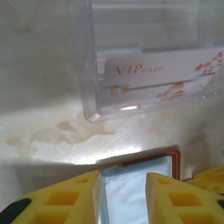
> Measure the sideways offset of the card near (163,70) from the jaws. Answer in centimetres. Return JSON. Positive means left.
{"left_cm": -2.4}
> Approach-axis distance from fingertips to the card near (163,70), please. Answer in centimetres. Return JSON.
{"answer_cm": 4.5}
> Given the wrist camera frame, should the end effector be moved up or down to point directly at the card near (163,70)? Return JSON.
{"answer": "up"}
